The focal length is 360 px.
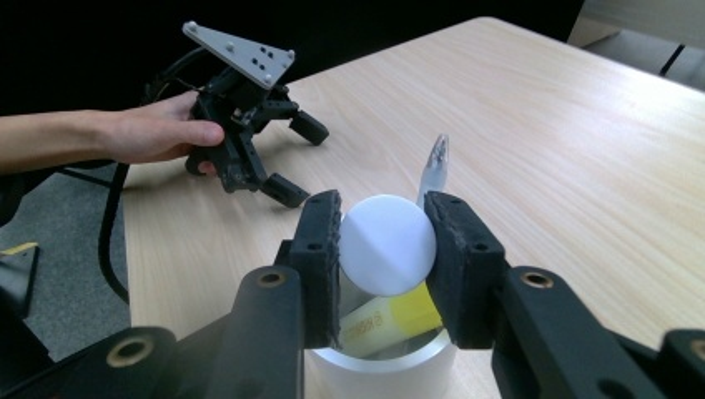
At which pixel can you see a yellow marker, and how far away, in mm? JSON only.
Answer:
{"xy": [386, 320], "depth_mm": 163}

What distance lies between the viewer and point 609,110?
391 mm

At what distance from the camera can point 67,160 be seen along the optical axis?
0.329m

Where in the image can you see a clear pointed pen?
(433, 168)

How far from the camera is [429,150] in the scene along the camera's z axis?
14.93 inches

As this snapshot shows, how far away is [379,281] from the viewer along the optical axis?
92mm

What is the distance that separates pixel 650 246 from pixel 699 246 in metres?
0.032

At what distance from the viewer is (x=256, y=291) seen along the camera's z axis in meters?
0.066

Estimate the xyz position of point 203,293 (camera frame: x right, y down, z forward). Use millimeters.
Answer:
(-119, 76, 288)

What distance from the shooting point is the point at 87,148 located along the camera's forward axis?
0.317 meters

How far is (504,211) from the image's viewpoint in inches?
12.20

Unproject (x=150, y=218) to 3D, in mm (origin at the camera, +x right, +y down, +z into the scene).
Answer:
(-200, 20, 358)

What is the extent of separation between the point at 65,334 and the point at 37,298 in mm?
219

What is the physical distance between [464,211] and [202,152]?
1.028 feet

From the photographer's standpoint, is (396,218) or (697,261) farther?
(697,261)

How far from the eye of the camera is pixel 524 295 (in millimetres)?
65

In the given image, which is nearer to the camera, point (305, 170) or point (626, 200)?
point (626, 200)

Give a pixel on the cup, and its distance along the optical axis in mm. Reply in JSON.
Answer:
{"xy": [378, 368], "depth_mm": 141}

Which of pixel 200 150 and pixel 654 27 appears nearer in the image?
pixel 200 150

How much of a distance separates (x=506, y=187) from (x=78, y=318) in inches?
50.87
